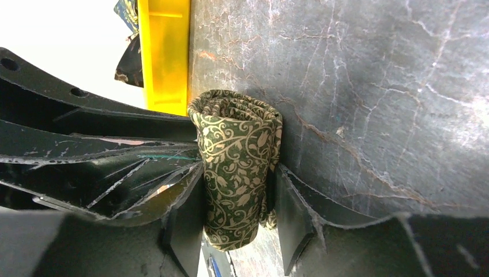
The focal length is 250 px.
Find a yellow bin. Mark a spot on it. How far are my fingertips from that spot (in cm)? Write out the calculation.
Where the fingertips would meet: at (240, 167), depth: about 15.0 cm
Yellow bin: at (164, 14), depth: about 30.0 cm
Ahead = object depth - fingertip depth = 30.0 - 15.0 = 15.0 cm
Right of the fingertips: about -9.4 cm
Down from the fingertips: about -16.8 cm
Total distance = sqrt(ahead^2 + right^2 + down^2) = sqrt(15.0^2 + (-9.4)^2 + (-16.8)^2) = 24.4 cm
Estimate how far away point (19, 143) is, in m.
0.12
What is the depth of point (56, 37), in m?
0.50
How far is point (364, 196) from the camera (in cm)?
9.6
